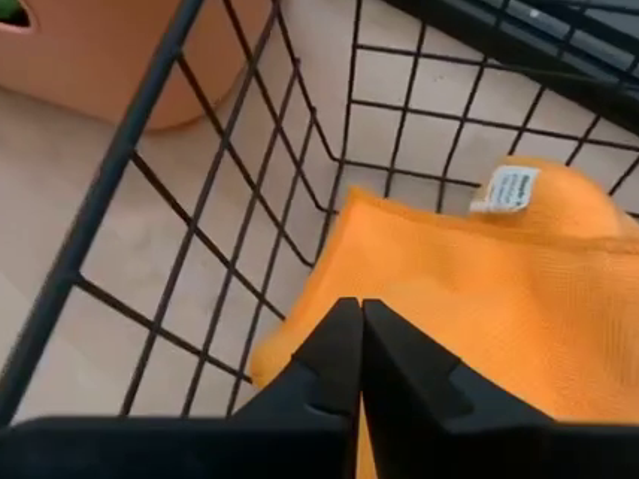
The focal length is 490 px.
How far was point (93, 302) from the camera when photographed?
0.693ft

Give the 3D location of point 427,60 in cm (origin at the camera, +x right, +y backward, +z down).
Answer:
(6.0, -26.4, -9.9)

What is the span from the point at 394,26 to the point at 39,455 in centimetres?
28.5

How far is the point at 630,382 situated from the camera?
14.4cm

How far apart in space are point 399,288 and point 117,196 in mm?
144

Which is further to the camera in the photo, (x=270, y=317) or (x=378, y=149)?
(x=378, y=149)

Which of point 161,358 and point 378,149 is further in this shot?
point 378,149

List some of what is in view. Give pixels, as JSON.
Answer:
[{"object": "black wire basket", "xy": [181, 82]}]

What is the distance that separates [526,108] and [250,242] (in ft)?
0.52

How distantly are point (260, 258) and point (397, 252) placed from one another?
0.07 m

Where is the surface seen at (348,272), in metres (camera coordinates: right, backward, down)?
(0.011, -0.189, 0.013)

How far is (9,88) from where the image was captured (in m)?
0.26

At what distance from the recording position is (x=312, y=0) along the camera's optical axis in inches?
11.27

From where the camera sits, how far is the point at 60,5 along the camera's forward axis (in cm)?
17.7

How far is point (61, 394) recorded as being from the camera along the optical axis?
7.71 inches

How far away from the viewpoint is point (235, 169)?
9.39 inches

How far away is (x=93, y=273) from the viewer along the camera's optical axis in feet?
0.71
